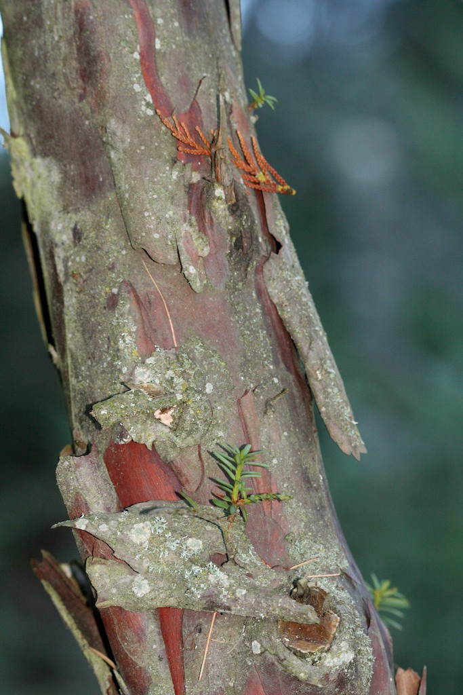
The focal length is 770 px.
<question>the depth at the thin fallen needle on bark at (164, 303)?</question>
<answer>About 341 mm.</answer>
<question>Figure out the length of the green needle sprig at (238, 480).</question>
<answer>About 33 mm.</answer>
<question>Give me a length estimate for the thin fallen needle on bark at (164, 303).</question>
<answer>About 41 mm.</answer>
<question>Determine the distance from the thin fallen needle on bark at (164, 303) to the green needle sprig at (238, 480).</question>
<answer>About 85 mm.</answer>
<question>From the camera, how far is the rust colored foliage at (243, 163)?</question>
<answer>About 361 mm.</answer>
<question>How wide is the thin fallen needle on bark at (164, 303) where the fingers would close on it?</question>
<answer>About 1 mm.</answer>
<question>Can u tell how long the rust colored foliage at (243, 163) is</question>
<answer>About 75 mm.</answer>
